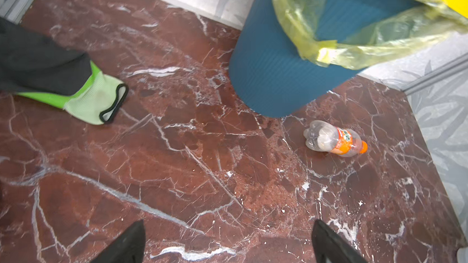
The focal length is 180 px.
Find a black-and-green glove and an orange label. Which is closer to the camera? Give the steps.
Black-and-green glove: at (19, 63), depth ≈ 26.2 cm
Orange label: at (343, 145), depth ≈ 39.6 cm
Compare the depths: 26.2 < 39.6
Closer: black-and-green glove
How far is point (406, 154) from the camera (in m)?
0.571
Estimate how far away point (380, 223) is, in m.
0.430
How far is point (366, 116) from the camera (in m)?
0.565
